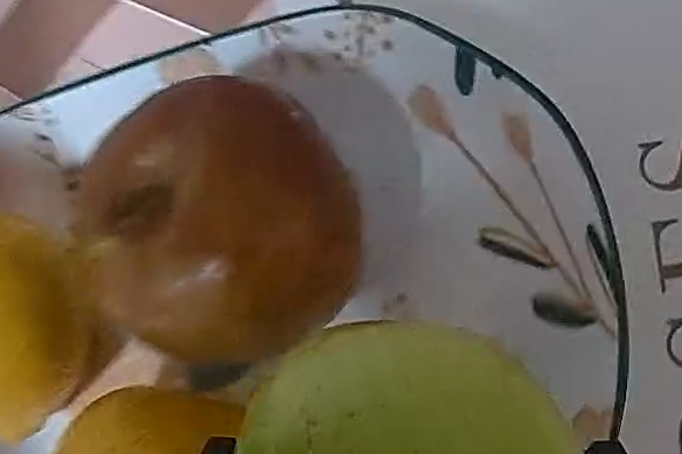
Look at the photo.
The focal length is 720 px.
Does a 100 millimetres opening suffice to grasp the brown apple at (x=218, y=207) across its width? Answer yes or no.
yes
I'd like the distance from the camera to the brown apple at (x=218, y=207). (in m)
about 0.136 metres
